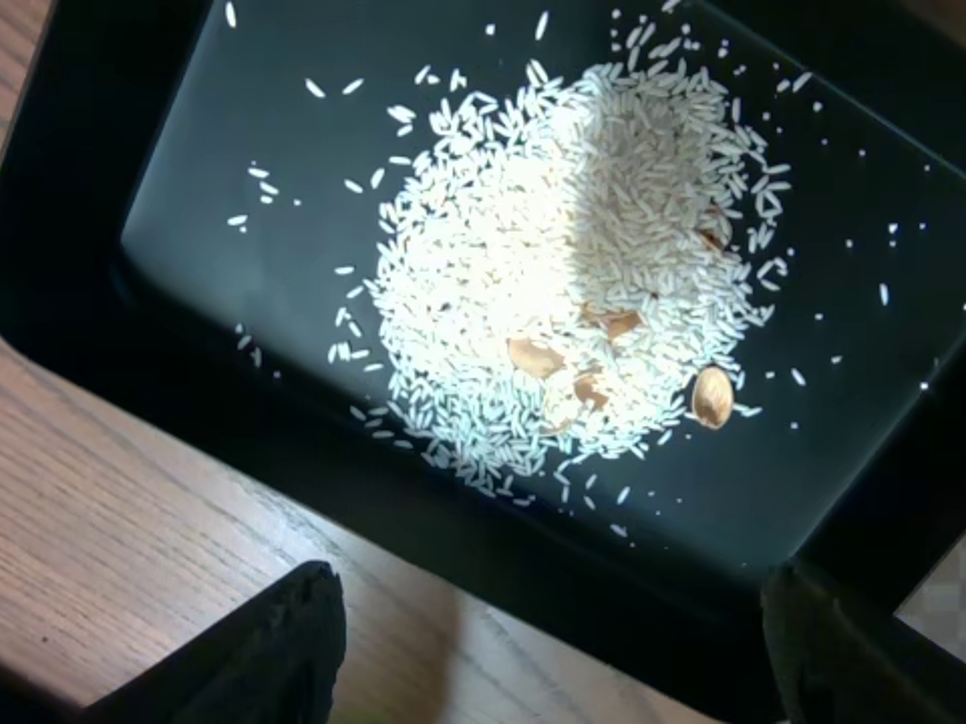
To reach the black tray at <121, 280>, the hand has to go left.
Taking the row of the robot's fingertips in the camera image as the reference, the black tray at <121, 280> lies above it.
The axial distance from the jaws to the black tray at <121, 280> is 129 millimetres.
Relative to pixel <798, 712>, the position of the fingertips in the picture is higher.
